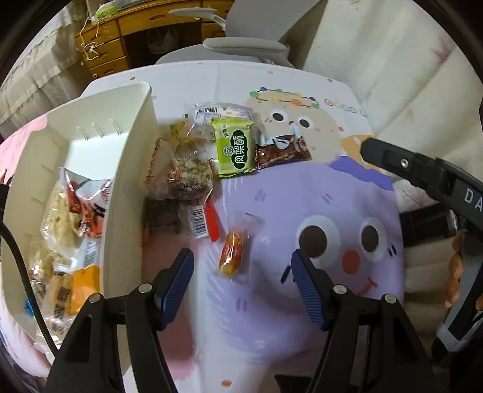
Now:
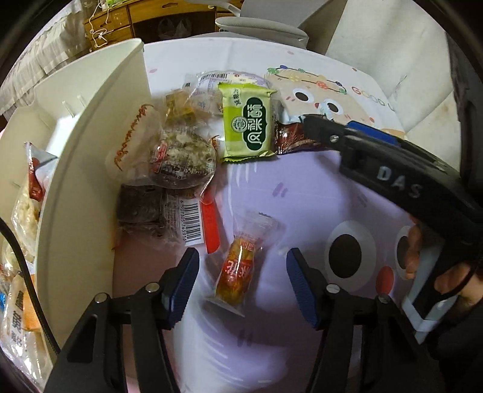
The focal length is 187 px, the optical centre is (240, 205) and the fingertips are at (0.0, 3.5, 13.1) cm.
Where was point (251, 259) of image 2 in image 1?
[241, 244]
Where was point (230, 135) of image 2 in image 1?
[222, 159]
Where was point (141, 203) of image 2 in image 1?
[162, 211]
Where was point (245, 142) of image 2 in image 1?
[233, 163]
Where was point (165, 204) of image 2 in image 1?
[180, 211]
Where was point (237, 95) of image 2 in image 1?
[225, 129]
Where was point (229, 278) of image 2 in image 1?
[227, 258]
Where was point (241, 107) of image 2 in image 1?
[229, 138]
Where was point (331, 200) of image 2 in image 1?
[299, 200]
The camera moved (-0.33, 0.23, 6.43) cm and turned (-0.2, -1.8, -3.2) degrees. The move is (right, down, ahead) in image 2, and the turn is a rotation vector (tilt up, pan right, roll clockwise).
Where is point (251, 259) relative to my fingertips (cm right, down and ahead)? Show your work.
Same point in image 1: (241, 244)
Lens distortion: small
Without the rotation = (241, 244) rotated by (0.2, 1.8, 3.2) degrees = (245, 243)
Parallax in y = 243 - 259 = -16 px
Pixels from centre = 243 - 205 = 38 px
Depth = (focal length * move down - pixels from centre * move ahead) / parallax = (187 * 0.23 - 38 * 6.43) / (-16) = (43.01 - 244.34) / (-16) = -201.33 / (-16) = 12.6 cm
Right of the camera: about 0.7 cm
Down from the camera: about 3.8 cm
Offset = (right, down, depth) - fingertips = (0.7, 3.8, 12.6) - (0.0, 3.5, 13.1) = (0.7, 0.3, -0.5) cm
Between the fingers? yes
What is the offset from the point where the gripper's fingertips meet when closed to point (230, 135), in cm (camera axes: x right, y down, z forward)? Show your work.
Same point in image 1: (222, 159)
Lens distortion: small
Without the rotation = (222, 159) rotated by (0.2, 1.8, 3.2) degrees = (231, 158)
Parallax in y = 158 - 135 = 23 px
Pixels from centre = 158 - 205 = -47 px
Depth = (focal length * move down - pixels from centre * move ahead) / parallax = (187 * 0.23 - (-47) * 6.43) / 23 = (43.01 - (-302.21)) / 23 = 345.22 / 23 = 15.0 cm
Right of the camera: about -0.9 cm
Down from the camera: about -5.8 cm
Offset = (right, down, depth) - fingertips = (-0.9, -5.8, 15.0) - (0.0, 3.5, 13.1) = (-0.9, -9.3, 1.9) cm
Between the fingers? no
